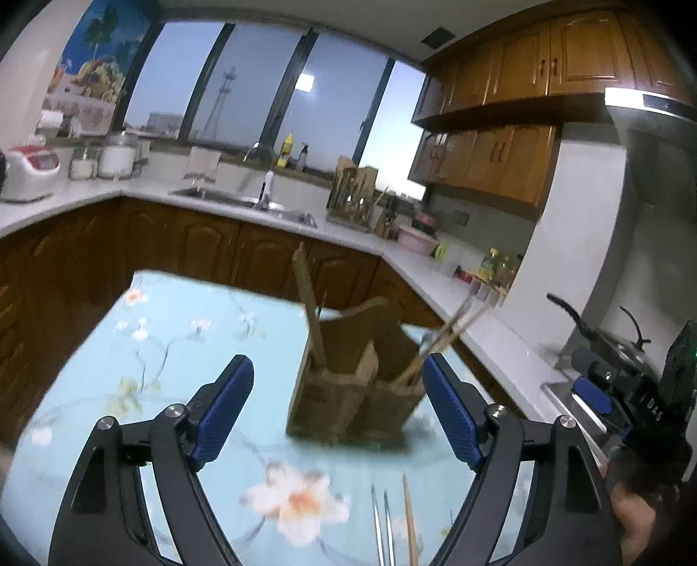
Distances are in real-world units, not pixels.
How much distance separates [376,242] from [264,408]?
1.335 meters

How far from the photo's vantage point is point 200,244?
1.196 metres

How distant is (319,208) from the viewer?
1752 mm

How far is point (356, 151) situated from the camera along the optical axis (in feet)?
5.984

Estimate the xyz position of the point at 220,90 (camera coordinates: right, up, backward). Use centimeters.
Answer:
(-84.5, 144.1, -145.6)

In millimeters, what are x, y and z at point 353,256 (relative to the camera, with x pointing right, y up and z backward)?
(91, 150, -1364)

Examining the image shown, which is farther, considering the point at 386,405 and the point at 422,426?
the point at 422,426

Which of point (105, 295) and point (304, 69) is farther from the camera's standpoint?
point (304, 69)

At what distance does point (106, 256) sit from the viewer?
1013 mm

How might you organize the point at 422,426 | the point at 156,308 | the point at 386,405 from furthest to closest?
the point at 156,308 > the point at 422,426 > the point at 386,405

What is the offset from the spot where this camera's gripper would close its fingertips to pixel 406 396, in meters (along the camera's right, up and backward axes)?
(0.081, -0.092, -0.152)

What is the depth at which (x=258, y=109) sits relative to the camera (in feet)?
5.178

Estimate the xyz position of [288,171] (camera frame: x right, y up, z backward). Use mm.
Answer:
(-308, 747, -1623)

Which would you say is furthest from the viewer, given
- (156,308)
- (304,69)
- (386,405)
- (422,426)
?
(304,69)

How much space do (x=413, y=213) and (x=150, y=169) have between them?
1926mm

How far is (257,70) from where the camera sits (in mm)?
1449

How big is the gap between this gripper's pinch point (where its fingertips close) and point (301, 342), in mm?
387

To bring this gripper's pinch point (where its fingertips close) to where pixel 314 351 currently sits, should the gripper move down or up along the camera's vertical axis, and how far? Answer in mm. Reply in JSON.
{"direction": "down", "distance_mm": 30}

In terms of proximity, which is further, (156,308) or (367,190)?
(367,190)

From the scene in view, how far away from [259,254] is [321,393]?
109.3 cm

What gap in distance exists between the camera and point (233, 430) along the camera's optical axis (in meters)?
0.279

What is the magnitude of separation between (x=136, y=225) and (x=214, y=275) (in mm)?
520

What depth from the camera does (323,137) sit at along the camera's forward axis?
1746 mm

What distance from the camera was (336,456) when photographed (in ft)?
0.961

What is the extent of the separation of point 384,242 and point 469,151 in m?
0.766

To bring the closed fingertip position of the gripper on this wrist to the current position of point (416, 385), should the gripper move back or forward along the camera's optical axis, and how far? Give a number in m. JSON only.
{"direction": "forward", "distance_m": 0.163}

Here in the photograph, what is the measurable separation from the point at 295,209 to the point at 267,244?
558 mm
